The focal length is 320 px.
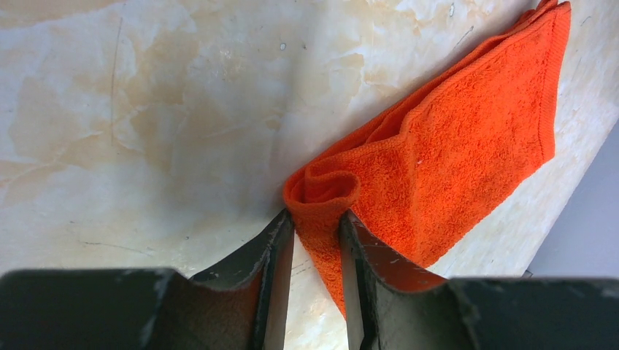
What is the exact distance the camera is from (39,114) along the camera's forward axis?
80 millimetres

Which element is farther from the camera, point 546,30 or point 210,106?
point 546,30

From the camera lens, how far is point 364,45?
0.447 feet

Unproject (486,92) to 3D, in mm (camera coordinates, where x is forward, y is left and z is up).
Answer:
(195, -107, 51)

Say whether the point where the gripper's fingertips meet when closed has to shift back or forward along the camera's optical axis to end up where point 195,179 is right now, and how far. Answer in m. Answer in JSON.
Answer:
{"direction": "back", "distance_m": 0.034}

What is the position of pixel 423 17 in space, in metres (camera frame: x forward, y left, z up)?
(0.151, -0.052, 0.076)

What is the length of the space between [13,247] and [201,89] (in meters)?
0.071

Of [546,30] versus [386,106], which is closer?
[386,106]

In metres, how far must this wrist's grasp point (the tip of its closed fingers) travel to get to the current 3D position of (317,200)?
0.010

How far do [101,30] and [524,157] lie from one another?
289mm

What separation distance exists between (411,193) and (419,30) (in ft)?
0.280

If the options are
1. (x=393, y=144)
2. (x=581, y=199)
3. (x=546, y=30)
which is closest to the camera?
(x=393, y=144)

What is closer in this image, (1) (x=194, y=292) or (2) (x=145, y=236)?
(1) (x=194, y=292)

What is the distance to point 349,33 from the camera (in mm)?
129

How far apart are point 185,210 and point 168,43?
58 mm

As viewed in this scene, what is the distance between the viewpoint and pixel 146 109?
9.5cm

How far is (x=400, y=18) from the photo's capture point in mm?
142

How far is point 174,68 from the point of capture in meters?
0.095

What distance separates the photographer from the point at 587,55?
1.042 ft

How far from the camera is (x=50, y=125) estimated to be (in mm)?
83

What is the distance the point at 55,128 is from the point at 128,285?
7.6 centimetres

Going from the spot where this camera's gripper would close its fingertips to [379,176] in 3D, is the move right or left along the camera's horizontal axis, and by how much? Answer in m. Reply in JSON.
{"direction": "right", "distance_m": 0.032}

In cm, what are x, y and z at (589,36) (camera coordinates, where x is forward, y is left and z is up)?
(29.7, -26.1, 13.2)

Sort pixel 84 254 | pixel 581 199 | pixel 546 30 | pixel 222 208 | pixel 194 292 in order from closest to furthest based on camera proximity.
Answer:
pixel 194 292, pixel 84 254, pixel 222 208, pixel 546 30, pixel 581 199

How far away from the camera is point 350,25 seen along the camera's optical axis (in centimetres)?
12.7

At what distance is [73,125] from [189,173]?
0.037m

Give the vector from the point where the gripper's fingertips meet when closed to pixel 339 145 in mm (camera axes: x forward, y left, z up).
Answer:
(0, -12, 33)
